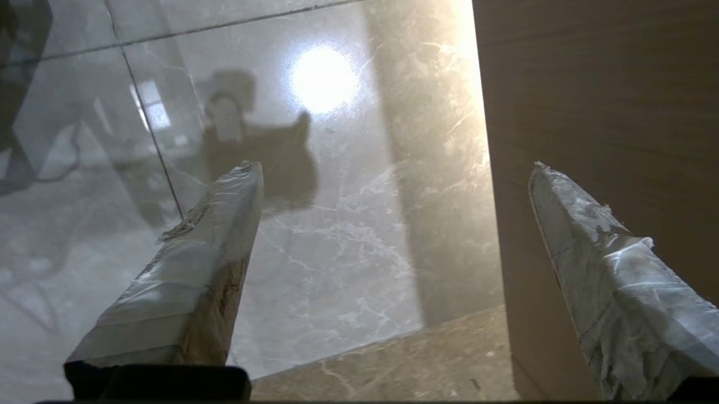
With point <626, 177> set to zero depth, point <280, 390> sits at 42.1 cm.
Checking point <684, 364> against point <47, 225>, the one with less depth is point <684, 364>.
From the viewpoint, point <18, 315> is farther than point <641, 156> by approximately 36.0 cm.
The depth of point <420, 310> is 72.3 cm.
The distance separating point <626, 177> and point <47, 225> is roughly 70.1 cm.
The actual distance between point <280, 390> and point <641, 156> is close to 63.7 cm.
